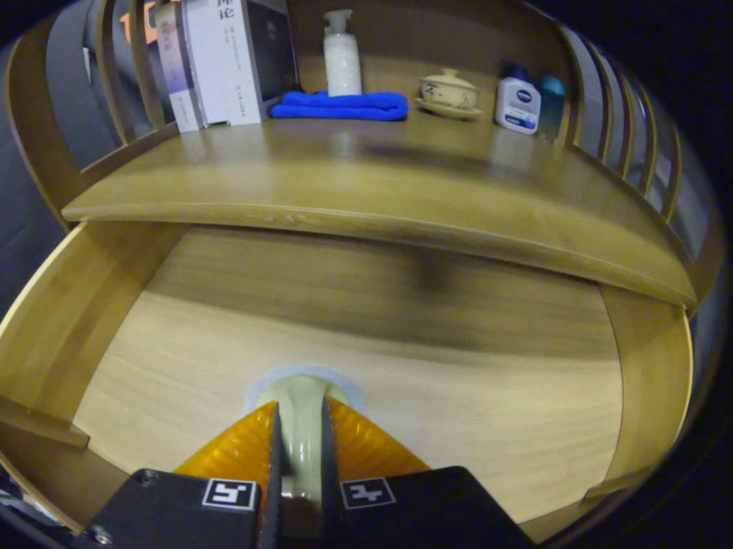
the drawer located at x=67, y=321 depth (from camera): 4.7 inches.
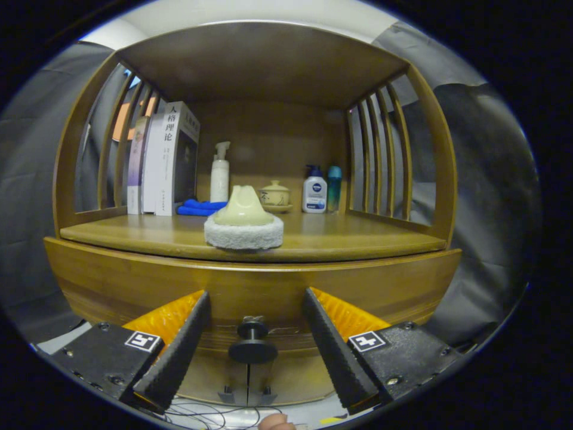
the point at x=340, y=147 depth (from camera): 20.2 inches.
